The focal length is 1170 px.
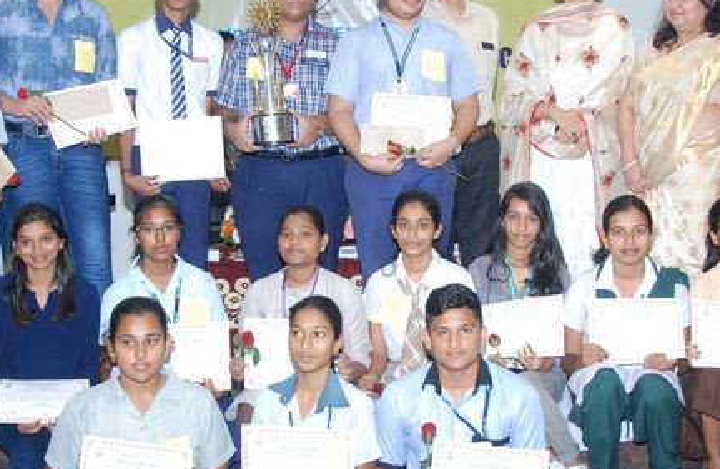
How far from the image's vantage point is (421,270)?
4129 mm

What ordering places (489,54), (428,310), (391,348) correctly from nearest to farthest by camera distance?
(428,310), (391,348), (489,54)

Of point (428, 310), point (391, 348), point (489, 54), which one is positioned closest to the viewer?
point (428, 310)

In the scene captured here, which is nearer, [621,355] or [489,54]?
[621,355]

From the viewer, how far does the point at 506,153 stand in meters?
4.77

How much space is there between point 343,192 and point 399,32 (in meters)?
0.66

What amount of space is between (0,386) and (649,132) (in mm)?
2593

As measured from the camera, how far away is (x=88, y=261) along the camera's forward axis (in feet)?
14.9

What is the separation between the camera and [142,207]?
4.08 m

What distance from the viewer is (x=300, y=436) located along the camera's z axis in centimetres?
326

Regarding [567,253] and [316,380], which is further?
[567,253]

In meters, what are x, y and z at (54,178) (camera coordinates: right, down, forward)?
(-1.16, -0.21, 4.42)

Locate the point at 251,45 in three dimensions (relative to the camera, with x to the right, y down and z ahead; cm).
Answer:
(-42, -73, 454)

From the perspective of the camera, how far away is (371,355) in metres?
4.11

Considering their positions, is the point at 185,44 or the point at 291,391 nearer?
the point at 291,391

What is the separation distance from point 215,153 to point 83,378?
3.37 feet

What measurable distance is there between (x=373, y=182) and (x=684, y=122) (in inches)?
48.1

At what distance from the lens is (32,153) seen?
437cm

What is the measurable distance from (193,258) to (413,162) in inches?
37.8

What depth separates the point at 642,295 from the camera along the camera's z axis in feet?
13.4

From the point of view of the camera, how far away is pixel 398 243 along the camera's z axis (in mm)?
4301

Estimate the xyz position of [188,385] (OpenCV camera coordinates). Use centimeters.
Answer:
(-51, 45, 346)

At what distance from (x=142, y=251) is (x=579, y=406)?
1.62 meters
